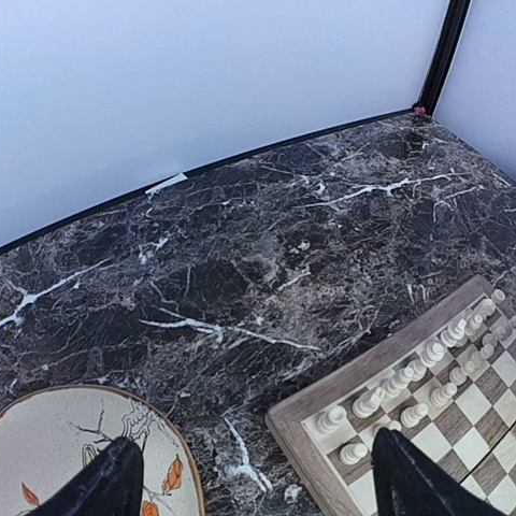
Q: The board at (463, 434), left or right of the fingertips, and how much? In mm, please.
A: Estimate: 178 millimeters to the right.
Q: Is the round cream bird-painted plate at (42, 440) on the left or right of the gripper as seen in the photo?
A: I'm going with left.
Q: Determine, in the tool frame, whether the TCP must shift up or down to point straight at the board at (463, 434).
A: In the gripper frame, pointing straight at the board at (463, 434) requires the gripper to move down.
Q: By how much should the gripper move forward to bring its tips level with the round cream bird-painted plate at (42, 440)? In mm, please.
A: I'd say 101 millimeters.
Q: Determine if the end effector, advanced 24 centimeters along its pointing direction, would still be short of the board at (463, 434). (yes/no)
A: No.
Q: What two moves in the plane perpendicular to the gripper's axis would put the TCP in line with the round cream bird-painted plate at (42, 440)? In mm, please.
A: Shift 174 millimeters to the left and 150 millimeters down.
